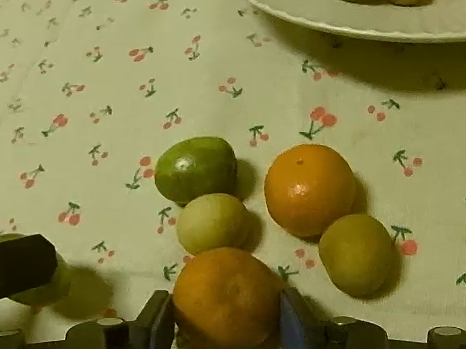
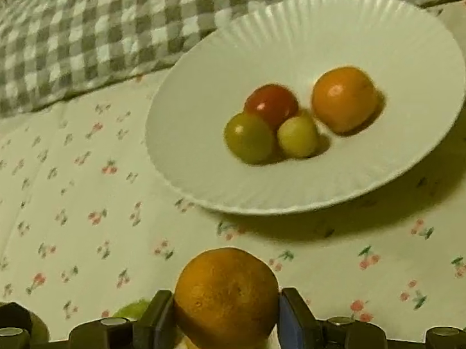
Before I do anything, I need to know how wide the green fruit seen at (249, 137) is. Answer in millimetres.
approximately 33 mm
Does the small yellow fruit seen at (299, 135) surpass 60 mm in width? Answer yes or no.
no
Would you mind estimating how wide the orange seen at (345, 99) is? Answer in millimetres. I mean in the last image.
approximately 42 mm
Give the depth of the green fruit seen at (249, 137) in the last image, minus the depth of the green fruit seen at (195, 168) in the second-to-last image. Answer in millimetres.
100 mm
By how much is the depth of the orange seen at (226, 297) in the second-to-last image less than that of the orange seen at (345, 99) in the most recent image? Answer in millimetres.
153 mm
